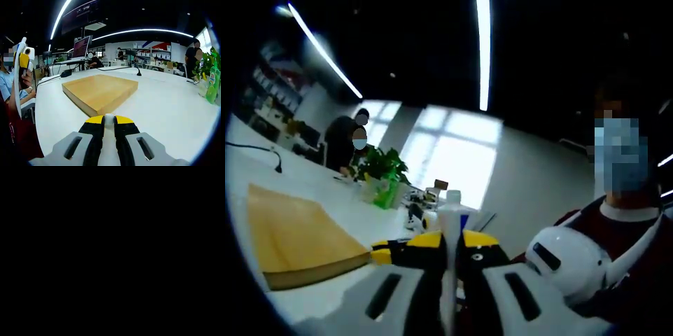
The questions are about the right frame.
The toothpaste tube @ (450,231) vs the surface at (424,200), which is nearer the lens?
The toothpaste tube @ (450,231)
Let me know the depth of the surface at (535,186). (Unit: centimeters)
222cm
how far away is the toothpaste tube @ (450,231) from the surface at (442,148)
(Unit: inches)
105in
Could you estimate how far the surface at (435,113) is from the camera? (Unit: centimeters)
302cm
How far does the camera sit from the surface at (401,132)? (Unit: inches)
118in
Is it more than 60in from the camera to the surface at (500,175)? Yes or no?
Yes
